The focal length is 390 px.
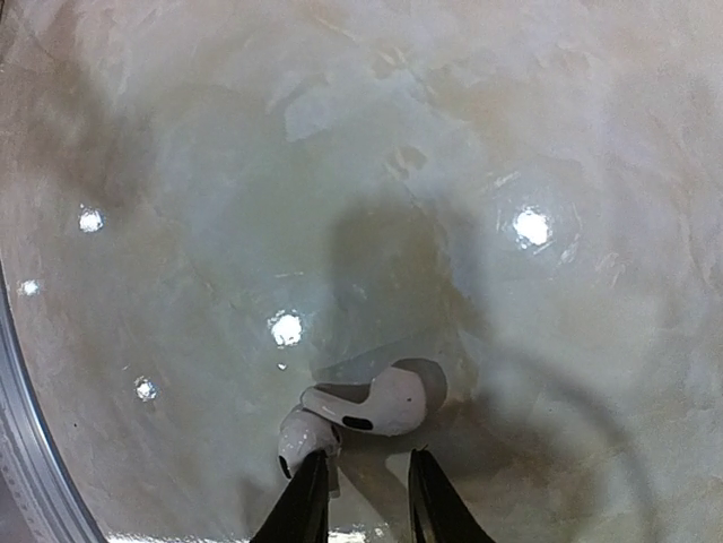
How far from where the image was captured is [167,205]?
4.49 inches

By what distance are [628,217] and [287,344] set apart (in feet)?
0.314

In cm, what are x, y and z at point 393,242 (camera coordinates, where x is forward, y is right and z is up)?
(9.5, 0.8, 0.7)

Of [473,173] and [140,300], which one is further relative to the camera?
[140,300]

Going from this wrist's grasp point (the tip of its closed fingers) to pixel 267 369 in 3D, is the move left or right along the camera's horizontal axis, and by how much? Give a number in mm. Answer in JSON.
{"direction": "left", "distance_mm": 29}

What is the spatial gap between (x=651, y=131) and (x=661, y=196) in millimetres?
17

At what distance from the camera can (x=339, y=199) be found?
3.87 inches

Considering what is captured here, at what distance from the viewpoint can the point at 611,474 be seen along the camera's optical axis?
0.081m

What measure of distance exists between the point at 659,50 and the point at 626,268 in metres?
0.063

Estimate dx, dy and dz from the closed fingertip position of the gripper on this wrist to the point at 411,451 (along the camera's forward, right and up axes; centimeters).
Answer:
(0.0, 1.2, 0.5)

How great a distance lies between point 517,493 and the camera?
88 millimetres

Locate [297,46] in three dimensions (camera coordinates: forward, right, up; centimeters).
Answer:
(10.0, -1.9, 6.6)

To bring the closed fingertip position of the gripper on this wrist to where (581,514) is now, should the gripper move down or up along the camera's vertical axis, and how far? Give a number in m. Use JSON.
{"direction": "down", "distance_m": 0.017}

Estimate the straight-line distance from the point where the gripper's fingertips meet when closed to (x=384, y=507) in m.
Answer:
0.019

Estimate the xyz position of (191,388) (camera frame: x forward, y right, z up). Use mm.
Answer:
(115, -57, -39)

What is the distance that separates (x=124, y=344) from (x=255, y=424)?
2.40 inches

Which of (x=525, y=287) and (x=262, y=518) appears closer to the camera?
(x=525, y=287)

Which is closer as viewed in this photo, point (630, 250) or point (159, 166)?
point (630, 250)

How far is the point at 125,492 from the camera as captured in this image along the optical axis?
0.431 feet

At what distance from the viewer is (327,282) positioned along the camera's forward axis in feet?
0.329

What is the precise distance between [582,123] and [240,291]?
0.338 feet

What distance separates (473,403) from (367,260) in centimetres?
4.5

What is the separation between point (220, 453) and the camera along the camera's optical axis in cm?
11.3

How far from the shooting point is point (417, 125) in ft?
0.302

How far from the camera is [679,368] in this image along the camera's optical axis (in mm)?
75
